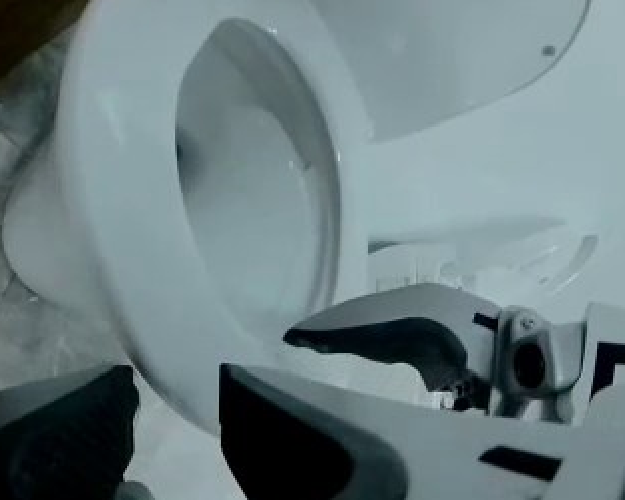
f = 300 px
farther from viewpoint the surface at (378, 340) vs the surface at (286, 394) - the surface at (378, 340)
the surface at (451, 105) depth value - 46 centimetres
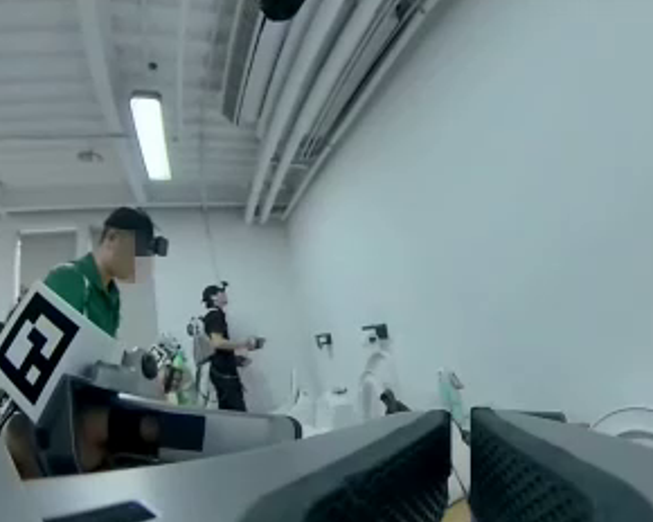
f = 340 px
farther from viewpoint the surface at (237, 187) vs the surface at (179, 43) - the surface at (237, 187)
the surface at (507, 181) depth value - 112 centimetres
